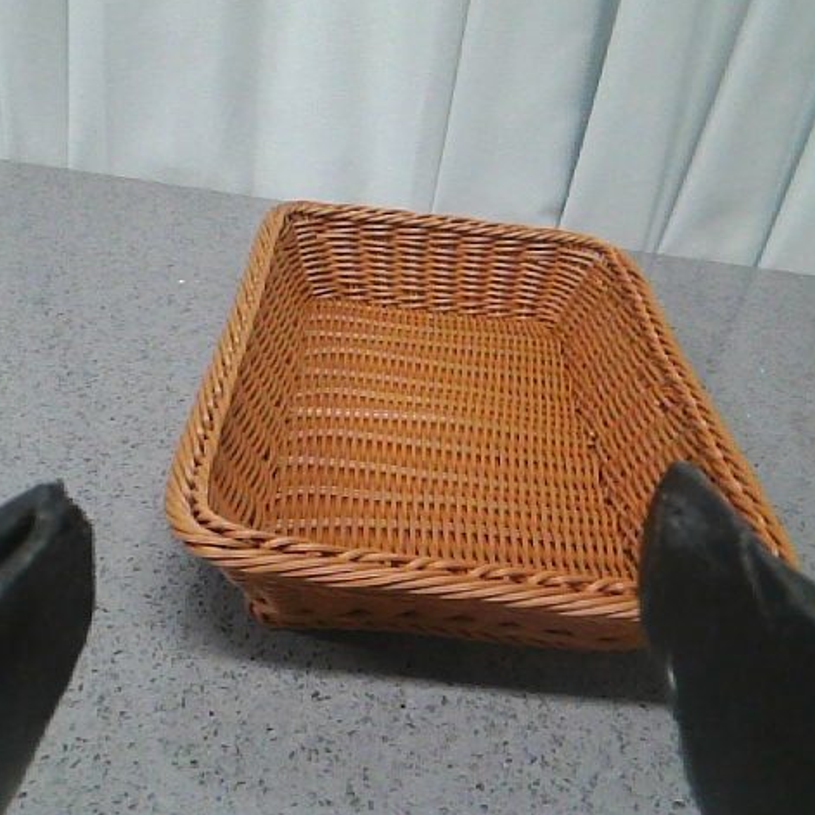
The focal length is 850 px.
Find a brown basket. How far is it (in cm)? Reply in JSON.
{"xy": [457, 424], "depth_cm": 47.3}
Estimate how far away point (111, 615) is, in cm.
34.4
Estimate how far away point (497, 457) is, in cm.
45.1
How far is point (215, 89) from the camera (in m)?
0.704
